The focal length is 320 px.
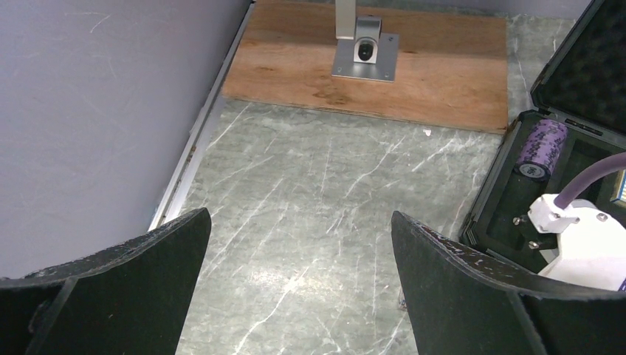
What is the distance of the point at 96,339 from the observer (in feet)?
0.239

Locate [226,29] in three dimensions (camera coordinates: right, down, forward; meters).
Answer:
(-0.160, -0.282, 0.596)

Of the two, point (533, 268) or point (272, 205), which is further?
point (272, 205)

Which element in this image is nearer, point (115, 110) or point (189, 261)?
point (189, 261)

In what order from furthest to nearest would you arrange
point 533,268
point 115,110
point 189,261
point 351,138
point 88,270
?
point 351,138
point 115,110
point 533,268
point 189,261
point 88,270

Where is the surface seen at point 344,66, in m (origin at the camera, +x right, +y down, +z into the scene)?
(0.052, -0.181, 0.513)

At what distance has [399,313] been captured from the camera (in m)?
0.382

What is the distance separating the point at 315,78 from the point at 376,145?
149mm

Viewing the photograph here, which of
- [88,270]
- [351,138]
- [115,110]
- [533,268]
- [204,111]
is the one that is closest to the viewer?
[88,270]

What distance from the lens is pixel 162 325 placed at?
0.343ft

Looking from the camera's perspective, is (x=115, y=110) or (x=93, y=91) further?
(x=115, y=110)

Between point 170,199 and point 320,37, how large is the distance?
36.3 cm

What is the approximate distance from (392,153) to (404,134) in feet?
0.121

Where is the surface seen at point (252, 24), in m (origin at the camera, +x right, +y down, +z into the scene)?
(-0.106, -0.277, 0.569)

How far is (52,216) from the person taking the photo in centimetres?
34.0

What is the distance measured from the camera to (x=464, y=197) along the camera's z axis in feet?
1.412

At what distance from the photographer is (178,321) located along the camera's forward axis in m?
0.117

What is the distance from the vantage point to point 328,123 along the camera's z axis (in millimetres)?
493

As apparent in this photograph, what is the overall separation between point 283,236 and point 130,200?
22.2 centimetres

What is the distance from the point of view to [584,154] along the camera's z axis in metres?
0.397

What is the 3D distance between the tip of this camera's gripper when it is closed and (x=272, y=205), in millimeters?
304

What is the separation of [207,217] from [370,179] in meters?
0.331

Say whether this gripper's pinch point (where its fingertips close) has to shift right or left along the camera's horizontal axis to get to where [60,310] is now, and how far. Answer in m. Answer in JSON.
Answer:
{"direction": "left", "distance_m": 0.043}

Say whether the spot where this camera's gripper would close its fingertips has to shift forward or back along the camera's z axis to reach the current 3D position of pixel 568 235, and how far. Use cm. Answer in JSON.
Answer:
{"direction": "forward", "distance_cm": 4.8}

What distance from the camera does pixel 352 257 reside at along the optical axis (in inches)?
16.23

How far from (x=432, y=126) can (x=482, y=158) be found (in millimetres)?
84

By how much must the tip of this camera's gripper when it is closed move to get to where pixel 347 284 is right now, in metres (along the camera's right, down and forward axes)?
(0.050, 0.114, 0.251)
